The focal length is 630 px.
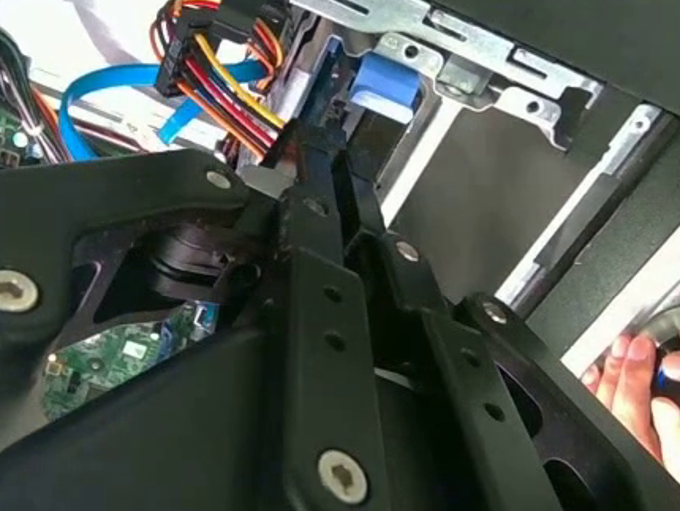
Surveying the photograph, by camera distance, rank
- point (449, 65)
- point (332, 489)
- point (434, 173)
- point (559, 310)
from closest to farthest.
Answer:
1. point (332, 489)
2. point (449, 65)
3. point (559, 310)
4. point (434, 173)

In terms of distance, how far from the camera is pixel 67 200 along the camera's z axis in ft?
0.272

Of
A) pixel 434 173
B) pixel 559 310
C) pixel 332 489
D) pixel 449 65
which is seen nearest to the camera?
pixel 332 489

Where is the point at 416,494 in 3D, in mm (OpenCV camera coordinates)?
(9, 29, 79)

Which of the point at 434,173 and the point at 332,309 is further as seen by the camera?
the point at 434,173

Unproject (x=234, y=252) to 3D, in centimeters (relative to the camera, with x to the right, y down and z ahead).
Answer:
(-1.9, -0.1, 11.1)

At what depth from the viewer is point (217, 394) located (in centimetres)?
7.5

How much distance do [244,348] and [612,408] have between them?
0.404m

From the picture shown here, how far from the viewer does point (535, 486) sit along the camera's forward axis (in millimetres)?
79

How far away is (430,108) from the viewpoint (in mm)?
169

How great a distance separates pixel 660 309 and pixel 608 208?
294 millimetres

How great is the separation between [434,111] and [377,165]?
0.022 m

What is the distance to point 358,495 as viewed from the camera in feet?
0.212

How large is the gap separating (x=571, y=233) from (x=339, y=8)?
0.088m

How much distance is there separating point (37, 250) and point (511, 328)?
85 mm

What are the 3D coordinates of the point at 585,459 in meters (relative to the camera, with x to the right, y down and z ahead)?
(0.037, 0.031, 0.102)

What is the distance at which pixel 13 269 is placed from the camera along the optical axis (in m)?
0.069

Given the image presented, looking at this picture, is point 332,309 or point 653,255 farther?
point 653,255

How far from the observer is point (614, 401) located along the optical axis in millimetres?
430

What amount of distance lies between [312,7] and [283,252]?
0.215ft

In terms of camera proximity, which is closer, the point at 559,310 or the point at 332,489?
the point at 332,489

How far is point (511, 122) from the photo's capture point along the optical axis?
255mm

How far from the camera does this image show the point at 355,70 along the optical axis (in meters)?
0.160
